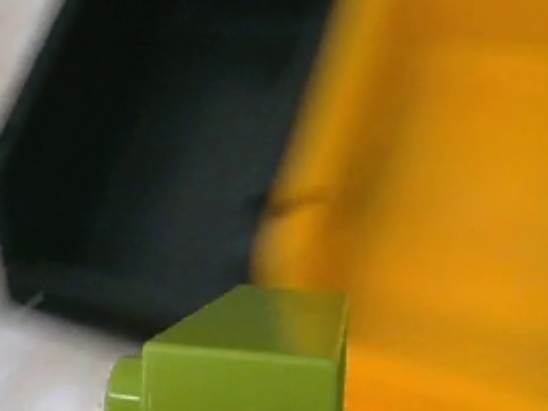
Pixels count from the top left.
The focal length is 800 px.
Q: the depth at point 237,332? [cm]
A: 9.4
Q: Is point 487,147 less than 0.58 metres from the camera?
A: Yes
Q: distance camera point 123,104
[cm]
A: 35.9
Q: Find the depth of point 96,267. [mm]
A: 353
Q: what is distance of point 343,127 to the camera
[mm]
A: 265
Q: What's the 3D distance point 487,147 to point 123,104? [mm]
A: 158
